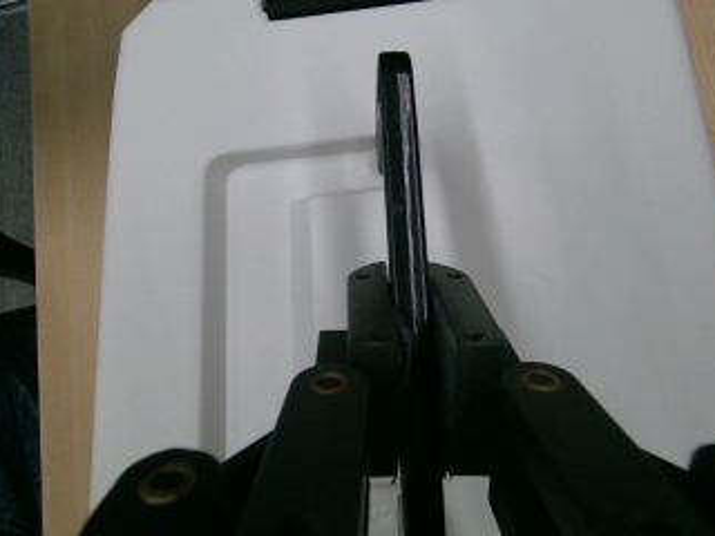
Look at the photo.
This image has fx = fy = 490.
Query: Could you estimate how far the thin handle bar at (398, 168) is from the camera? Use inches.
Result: 3.7
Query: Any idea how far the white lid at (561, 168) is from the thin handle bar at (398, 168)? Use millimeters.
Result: 66
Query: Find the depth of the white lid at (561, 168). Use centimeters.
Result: 13.6
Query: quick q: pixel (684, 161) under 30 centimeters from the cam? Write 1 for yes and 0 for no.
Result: 1
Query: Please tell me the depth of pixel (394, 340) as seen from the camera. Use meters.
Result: 0.077
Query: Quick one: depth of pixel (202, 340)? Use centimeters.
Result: 14.8
